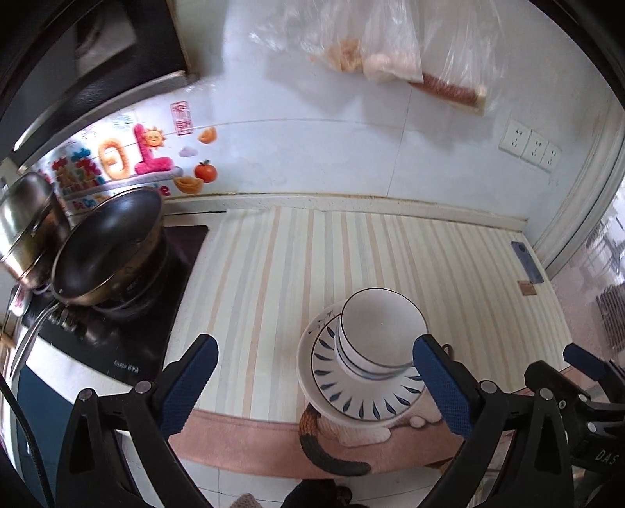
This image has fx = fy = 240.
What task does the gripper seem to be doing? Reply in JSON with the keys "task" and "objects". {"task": "picking up or stacking dishes", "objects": ["white bowl", "patterned plate"]}
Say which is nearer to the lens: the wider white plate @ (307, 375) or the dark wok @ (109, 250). the wider white plate
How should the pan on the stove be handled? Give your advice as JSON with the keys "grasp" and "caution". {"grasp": "hold it by its long handle", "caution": "check whether it is hot and keep it level"}
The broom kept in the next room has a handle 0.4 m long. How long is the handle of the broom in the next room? 0.4 m
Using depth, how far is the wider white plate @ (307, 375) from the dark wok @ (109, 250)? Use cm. roughly 49.6 cm
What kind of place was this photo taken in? It was taken in a home kitchen, at a counter next to a stove.
